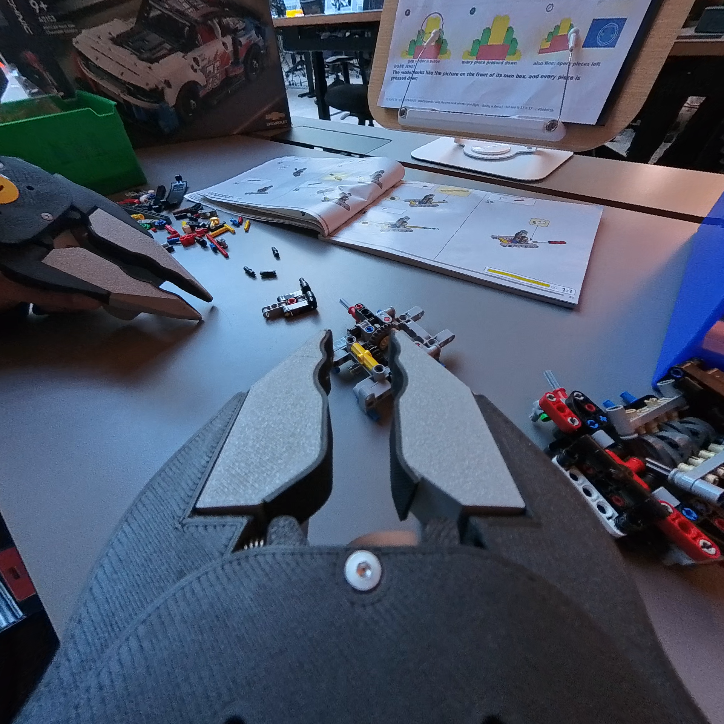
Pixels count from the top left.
From the viewpoint of this photo, the point at (39, 386) is 23.4 cm away.
distance from the bench located at (117, 411) to the point at (391, 223) is roughly 32.1 cm
When the point at (391, 223) and the gear assembly located at (376, 344) are compared by distance to the camera, the closer is the gear assembly located at (376, 344).
The distance separating the point at (565, 365) and the gear assembly located at (376, 344) is roughly 13.8 cm.
The camera is separated from the bench located at (117, 411) by 21.4 cm.
Looking through the camera, the point at (648, 449) is about 15.0 cm away.
Looking through the camera, the point at (93, 13) is about 50.6 cm away.
The camera is separated from the point at (120, 506) by 17.2 cm.
